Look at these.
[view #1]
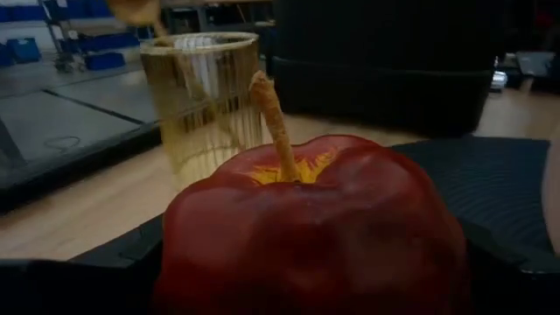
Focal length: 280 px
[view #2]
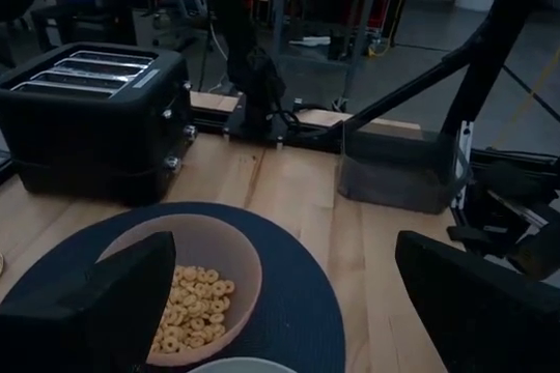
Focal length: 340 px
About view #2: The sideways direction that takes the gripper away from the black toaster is right.
